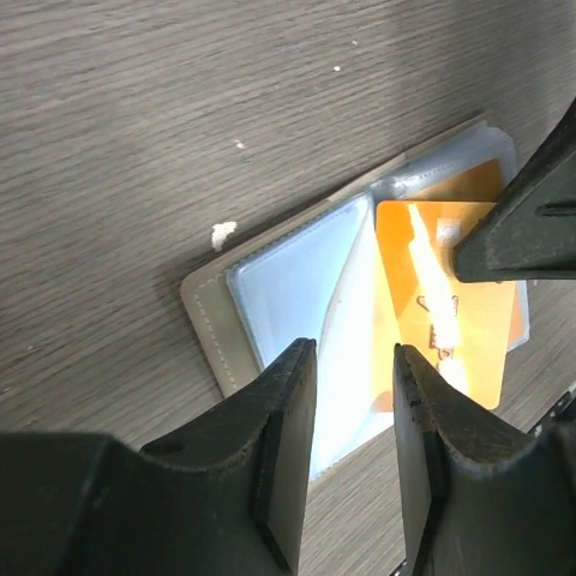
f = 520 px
* **the orange card near 455,315 forward distance from tips along the approach axis (centimeters):** 4
* **left/right shift for the orange card near 455,315 (centimeters; positive means right):** 4
